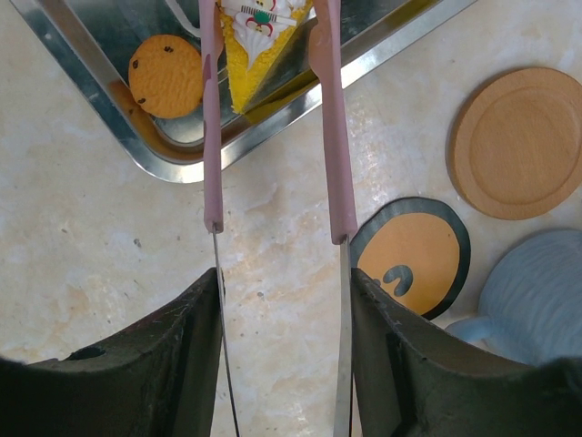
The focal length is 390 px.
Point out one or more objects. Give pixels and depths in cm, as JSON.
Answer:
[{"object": "blue mug", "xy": [567, 292], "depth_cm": 20.2}, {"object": "black-rimmed orange coaster", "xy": [411, 255], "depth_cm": 25.1}, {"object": "metal tray", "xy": [176, 168], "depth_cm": 22.3}, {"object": "orange cookie", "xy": [165, 76], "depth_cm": 21.3}, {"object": "wooden coaster", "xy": [523, 141], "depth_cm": 23.0}, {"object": "yellow cake slice", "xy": [263, 41], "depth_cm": 18.9}]

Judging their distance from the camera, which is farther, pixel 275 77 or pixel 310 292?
pixel 310 292

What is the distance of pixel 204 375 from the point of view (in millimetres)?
101

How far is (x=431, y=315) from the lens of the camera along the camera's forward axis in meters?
0.264

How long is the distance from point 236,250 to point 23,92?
149 millimetres

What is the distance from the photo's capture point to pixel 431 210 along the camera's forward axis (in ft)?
0.801

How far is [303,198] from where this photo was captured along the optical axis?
0.792 feet

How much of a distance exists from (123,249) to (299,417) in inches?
6.77

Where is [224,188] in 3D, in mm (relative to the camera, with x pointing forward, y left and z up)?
(238, 40, 18)

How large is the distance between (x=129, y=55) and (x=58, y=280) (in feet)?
0.478

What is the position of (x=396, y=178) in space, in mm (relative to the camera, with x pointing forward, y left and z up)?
(240, -65, 24)

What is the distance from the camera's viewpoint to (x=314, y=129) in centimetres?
23.1

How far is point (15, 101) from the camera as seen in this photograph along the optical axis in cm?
22.1

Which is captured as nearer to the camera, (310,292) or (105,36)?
(105,36)

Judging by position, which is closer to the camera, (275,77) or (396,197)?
(275,77)

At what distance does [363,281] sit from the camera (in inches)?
4.94

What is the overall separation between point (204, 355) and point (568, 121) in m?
0.244

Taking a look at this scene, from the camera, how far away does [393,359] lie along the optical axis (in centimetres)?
7.8
